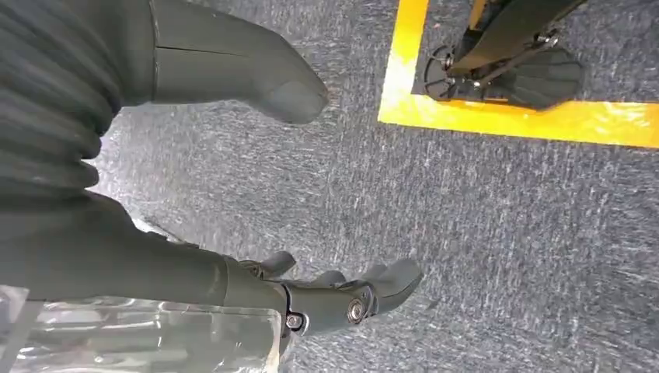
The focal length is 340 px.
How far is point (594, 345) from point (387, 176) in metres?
0.448

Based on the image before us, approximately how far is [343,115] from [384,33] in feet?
0.652

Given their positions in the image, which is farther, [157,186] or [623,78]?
[157,186]

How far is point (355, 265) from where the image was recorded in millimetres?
760

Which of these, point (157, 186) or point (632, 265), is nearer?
point (632, 265)

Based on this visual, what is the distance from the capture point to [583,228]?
536 millimetres

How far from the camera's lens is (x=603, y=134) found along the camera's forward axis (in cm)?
52.5

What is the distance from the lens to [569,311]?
1.777ft

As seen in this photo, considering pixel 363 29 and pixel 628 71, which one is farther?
pixel 363 29

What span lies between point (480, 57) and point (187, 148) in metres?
0.962

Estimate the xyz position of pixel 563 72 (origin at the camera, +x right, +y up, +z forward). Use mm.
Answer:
(379, 189, 540)

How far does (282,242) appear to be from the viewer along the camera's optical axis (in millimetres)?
881

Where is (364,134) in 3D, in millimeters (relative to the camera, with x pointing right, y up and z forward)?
(80, 125, 761)

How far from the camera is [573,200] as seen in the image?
0.544 metres

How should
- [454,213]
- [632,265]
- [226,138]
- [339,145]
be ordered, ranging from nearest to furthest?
[632,265] → [454,213] → [339,145] → [226,138]

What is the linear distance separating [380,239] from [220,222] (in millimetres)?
529

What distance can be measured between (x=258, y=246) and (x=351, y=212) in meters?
0.311

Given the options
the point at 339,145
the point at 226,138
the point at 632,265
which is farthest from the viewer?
the point at 226,138

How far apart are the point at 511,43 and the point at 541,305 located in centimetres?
43.0

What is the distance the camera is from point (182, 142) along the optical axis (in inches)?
45.18

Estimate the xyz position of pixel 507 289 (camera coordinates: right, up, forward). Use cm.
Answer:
(31.4, -17.8, 59.1)

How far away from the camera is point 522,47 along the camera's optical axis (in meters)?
0.396

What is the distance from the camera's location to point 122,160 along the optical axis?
1374 mm
